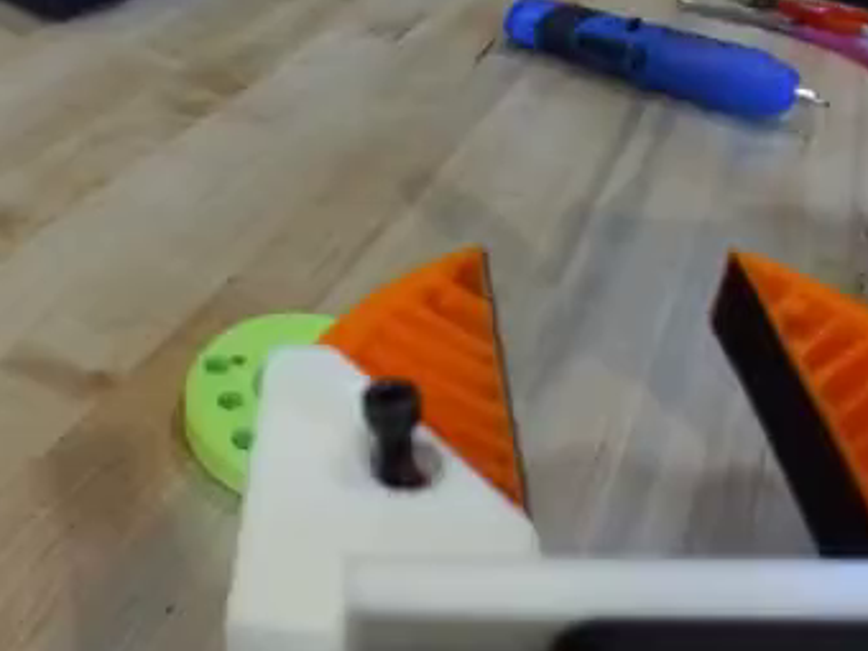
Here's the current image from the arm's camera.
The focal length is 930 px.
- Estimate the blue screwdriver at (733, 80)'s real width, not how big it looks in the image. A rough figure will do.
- ~4 centimeters
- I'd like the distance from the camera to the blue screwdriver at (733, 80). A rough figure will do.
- ~63 centimeters
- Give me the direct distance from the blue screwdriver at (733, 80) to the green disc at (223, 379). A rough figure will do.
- ~43 centimeters
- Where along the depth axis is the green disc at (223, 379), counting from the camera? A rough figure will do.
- ~35 centimeters
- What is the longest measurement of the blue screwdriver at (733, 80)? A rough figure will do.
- ~24 centimeters
